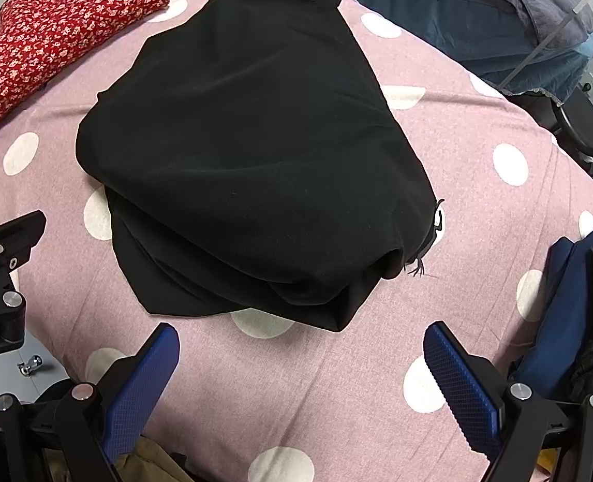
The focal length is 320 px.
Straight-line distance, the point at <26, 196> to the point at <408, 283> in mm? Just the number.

501

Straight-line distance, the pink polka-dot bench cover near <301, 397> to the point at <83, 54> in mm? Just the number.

594

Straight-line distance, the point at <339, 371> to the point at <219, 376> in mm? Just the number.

122

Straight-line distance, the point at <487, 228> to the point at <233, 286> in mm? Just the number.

324

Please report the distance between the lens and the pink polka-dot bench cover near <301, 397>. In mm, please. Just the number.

295

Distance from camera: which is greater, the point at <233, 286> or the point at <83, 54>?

point at <83, 54>

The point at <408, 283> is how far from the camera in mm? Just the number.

334

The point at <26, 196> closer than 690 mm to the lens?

yes

